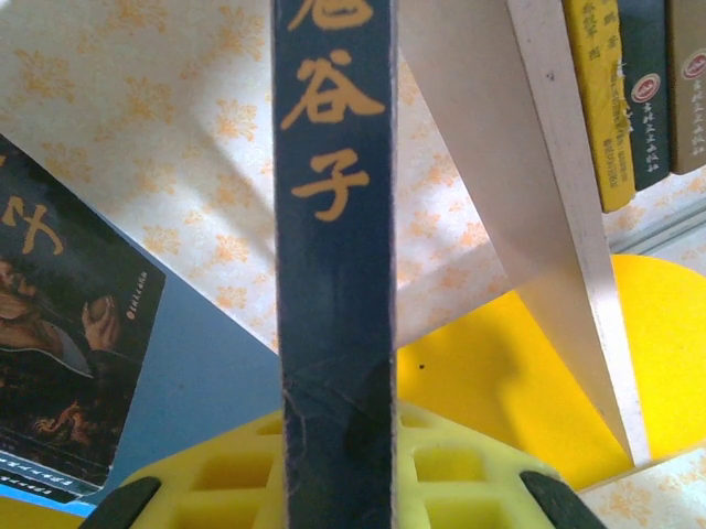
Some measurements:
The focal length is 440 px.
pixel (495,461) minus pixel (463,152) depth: -8.7 inches.
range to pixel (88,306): 8.5 inches.
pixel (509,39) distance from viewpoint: 4.3 inches.
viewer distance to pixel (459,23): 5.8 inches.
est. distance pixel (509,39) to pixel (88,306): 8.6 inches.
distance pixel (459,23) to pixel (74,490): 9.7 inches.
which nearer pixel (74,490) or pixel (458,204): Pixel (74,490).
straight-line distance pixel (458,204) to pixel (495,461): 24.1 inches.
